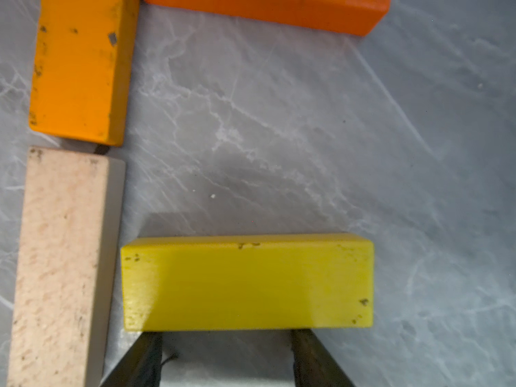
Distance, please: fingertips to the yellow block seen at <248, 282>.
Something like 29 mm.
